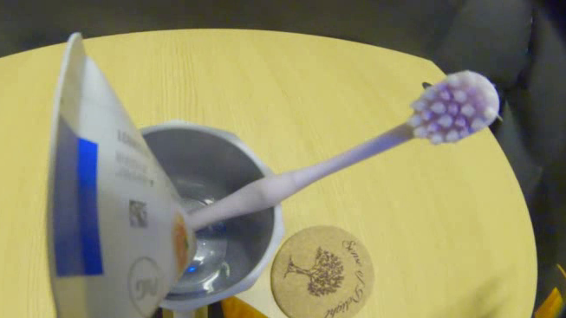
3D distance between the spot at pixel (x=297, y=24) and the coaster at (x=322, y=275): 461 mm
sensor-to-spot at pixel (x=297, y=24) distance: 466 mm
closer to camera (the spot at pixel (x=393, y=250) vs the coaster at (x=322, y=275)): the coaster at (x=322, y=275)
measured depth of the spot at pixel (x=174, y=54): 347 mm
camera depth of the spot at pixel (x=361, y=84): 414 mm
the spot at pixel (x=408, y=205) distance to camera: 295 mm
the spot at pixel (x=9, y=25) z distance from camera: 263 mm
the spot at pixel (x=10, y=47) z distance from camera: 296 mm
